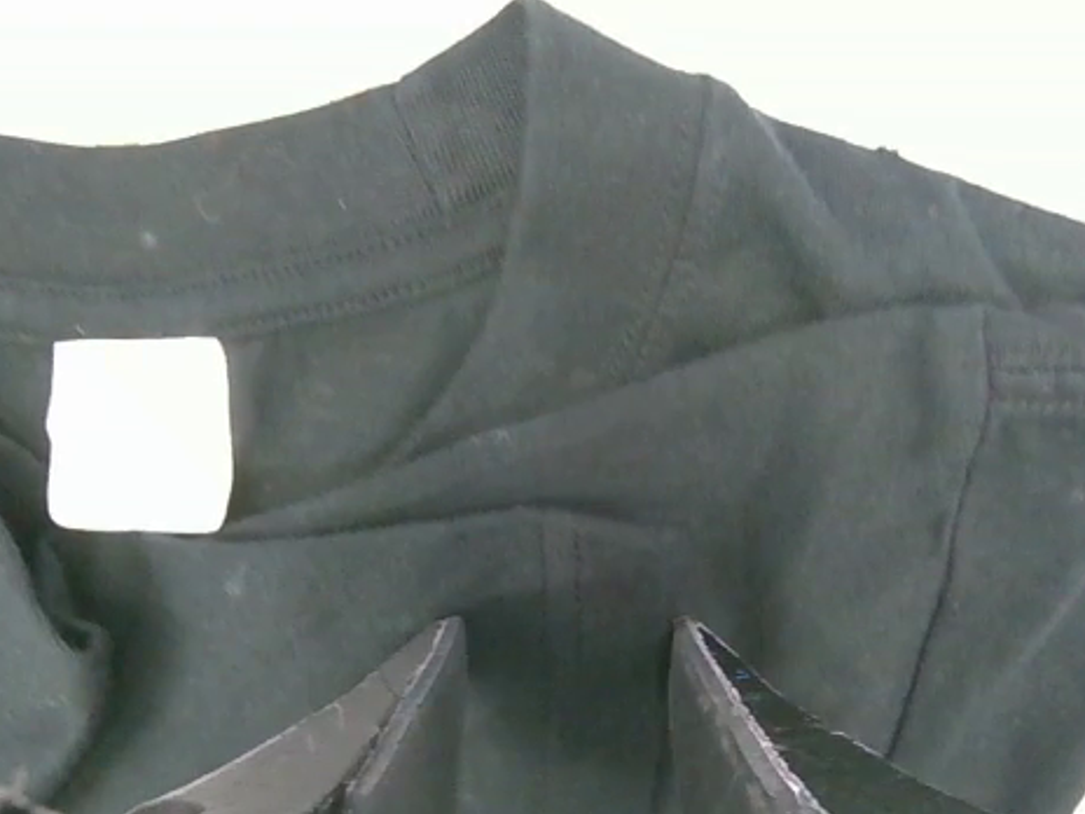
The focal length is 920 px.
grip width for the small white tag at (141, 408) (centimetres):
3.1
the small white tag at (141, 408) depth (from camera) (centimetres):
15.3
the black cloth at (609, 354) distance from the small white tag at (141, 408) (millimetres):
78
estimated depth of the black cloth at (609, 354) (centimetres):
14.8
